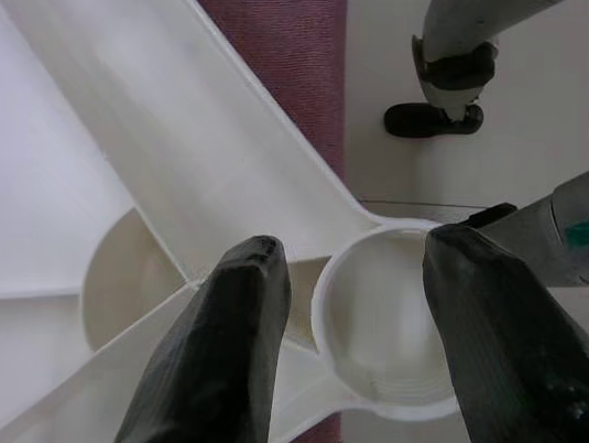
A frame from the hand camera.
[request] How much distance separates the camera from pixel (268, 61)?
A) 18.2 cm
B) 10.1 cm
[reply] A)
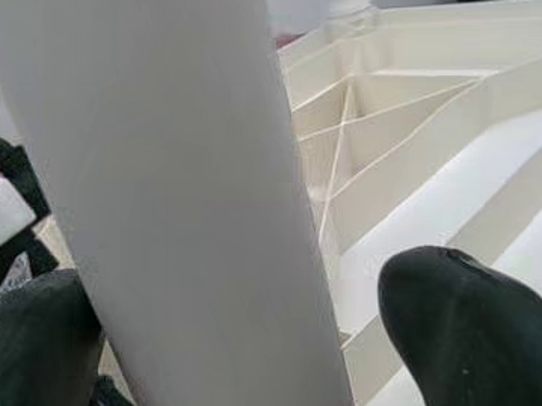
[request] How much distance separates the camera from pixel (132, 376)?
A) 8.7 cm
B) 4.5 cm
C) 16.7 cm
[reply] A)
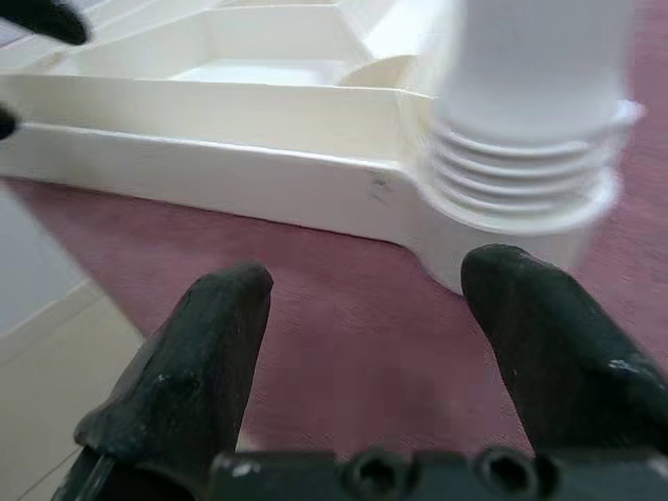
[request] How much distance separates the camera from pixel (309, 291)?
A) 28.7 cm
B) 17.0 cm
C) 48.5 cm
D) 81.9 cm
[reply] B)
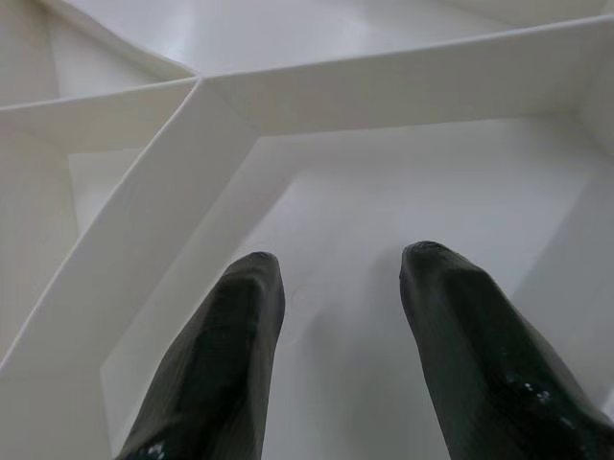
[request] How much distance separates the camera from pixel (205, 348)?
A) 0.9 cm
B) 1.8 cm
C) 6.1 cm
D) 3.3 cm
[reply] C)
